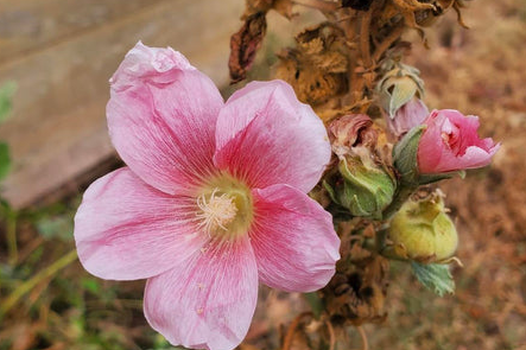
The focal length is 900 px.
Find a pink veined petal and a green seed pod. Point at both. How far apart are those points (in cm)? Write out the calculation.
Pink veined petal: at (164, 119), depth ≈ 28.1 cm
Green seed pod: at (362, 186), depth ≈ 26.6 cm
Difference across the image ≈ 6.4 cm
Depth difference = 28.1 - 26.6 = 1.5 cm
Straight-line distance = √(difference across the image² + depth difference²) = √(6.4² + 1.5²) = 6.6 cm
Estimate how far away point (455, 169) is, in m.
0.266
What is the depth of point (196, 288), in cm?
28.4
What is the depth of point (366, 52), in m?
0.297
